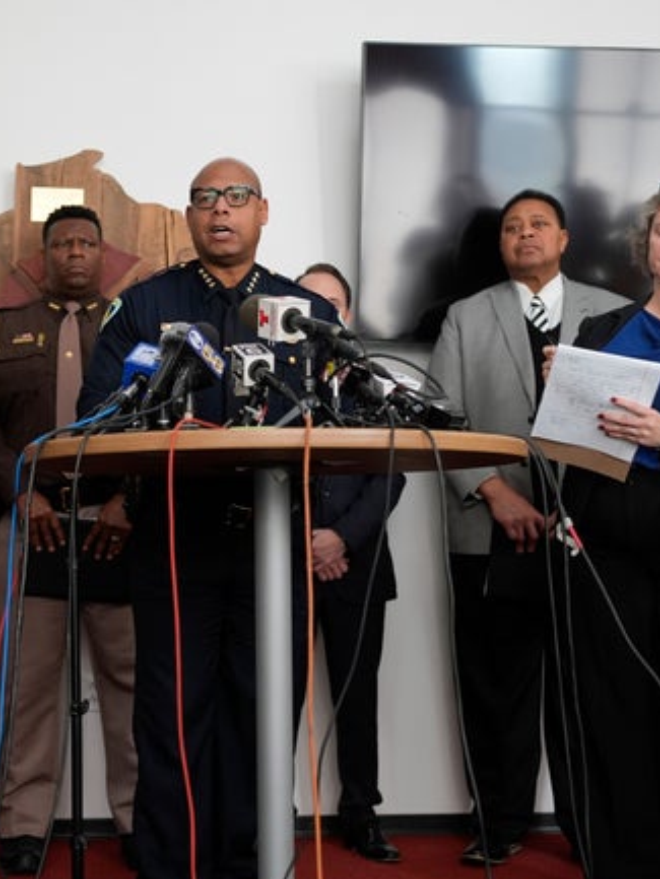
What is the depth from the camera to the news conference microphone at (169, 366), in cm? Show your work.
Edges: (179, 321), (155, 407)
Real size across the view ≈ 13.8 cm
Size in pixels = sqrt((179 - 155)^2 + (407 - 321)^2) = 89 px
Focal length ≈ 1240 px
Distance from the camera = focal length * real size / size in pixels = 1240 * 13.8 / 89 = 192.3 cm
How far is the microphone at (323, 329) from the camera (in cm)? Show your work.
Edges: (281, 318), (355, 345)
Real size across the view ≈ 12.0 cm
Size in pixels = sqrt((355 - 281)^2 + (345 - 318)^2) = 79 px
Distance from the camera = focal length * real size / size in pixels = 1240 * 12.0 / 79 = 188.4 cm
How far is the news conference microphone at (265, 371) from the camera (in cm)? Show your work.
Edges: (234, 392), (297, 392)
Real size across the view ≈ 9.9 cm
Size in pixels = 297 - 234 = 63 px
Distance from the camera = focal length * real size / size in pixels = 1240 * 9.9 / 63 = 194.9 cm
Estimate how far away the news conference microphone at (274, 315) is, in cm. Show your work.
Edges: (239, 316), (310, 316)
Real size across the view ≈ 11.1 cm
Size in pixels = 310 - 239 = 71 px
Distance from the camera = focal length * real size / size in pixels = 1240 * 11.1 / 71 = 193.9 cm
